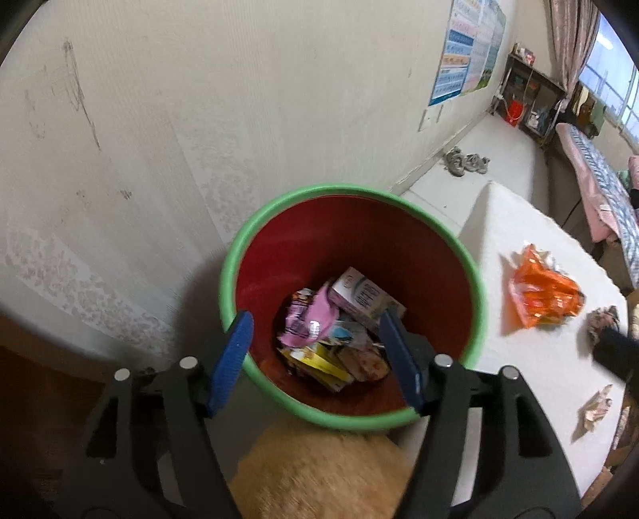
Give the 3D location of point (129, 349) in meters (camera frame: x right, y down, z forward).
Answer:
(-0.342, 0.177, 0.319)

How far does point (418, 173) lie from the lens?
945mm

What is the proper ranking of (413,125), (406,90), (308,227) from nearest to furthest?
(308,227) → (406,90) → (413,125)

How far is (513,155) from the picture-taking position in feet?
4.172

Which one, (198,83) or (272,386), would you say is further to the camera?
(198,83)

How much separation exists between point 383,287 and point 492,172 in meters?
1.268

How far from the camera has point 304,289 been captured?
14.88 inches

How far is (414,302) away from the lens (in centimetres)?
30.9

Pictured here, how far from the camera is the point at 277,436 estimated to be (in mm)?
142

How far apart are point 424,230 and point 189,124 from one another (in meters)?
0.281

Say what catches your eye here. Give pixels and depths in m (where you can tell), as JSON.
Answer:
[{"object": "wall", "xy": [200, 100], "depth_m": 0.199}, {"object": "milk carton", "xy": [360, 296], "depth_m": 0.348}, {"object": "small crumpled paper", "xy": [595, 407]}, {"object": "pink snack wrapper", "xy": [308, 323], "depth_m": 0.310}, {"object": "orange wrapper", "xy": [539, 292]}]

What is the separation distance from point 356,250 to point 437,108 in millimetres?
715

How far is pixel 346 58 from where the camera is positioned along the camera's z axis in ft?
0.955

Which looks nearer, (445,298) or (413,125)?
(445,298)

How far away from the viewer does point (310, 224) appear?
28.6 cm

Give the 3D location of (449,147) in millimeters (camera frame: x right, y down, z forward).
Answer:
(714, -564, 1115)

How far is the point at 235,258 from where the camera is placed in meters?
0.204

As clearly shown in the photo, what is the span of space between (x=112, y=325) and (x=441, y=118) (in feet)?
3.734
